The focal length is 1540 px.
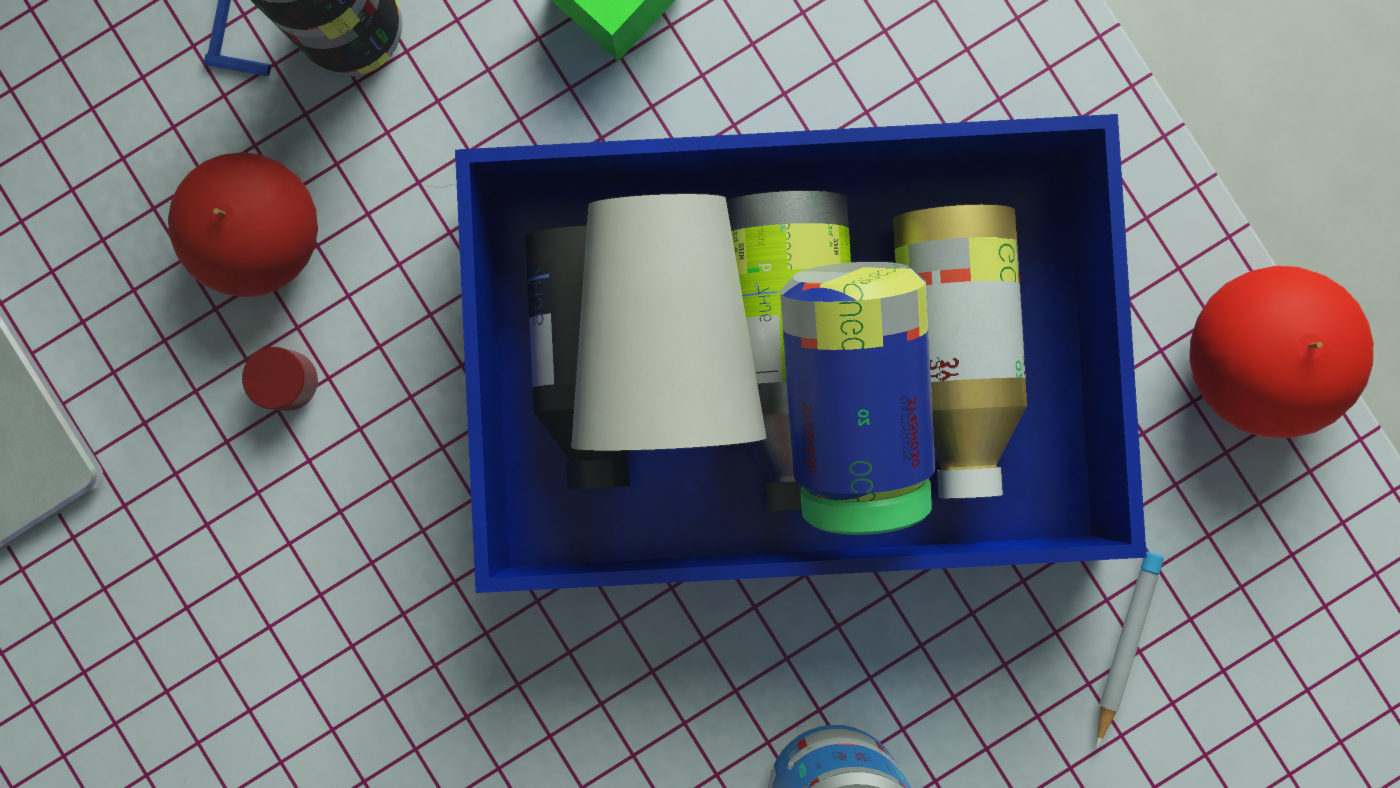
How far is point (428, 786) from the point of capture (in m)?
0.76

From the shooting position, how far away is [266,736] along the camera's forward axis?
2.492 ft

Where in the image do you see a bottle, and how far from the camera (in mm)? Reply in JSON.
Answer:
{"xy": [969, 337], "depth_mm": 705}

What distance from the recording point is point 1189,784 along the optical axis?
29.75 inches

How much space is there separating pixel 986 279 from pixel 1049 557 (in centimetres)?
13.0

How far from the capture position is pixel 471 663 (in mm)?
760

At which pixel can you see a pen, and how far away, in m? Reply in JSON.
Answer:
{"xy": [1128, 641], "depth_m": 0.750}

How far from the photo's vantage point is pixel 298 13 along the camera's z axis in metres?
0.66

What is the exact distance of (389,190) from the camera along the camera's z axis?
770 mm

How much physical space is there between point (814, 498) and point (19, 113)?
0.45 metres

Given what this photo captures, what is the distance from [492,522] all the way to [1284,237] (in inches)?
40.99

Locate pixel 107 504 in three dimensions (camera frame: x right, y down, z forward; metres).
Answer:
(-0.295, 0.055, 0.765)

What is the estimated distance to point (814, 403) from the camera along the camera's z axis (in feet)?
2.13

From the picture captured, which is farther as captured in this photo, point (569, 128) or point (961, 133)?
point (569, 128)

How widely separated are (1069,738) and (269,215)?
1.507ft

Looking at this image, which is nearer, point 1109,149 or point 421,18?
point 1109,149

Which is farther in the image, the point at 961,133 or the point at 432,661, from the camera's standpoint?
the point at 432,661

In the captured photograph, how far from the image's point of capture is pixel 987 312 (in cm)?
70.6

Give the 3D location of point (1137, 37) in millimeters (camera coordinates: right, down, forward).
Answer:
(425, -346, 1494)
